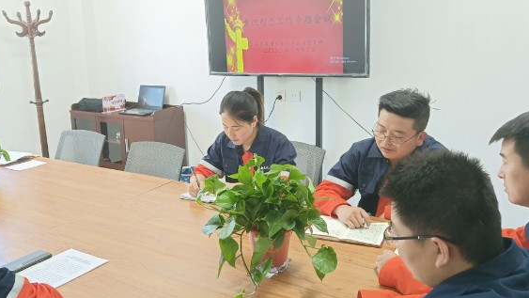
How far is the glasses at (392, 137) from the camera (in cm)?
189.1
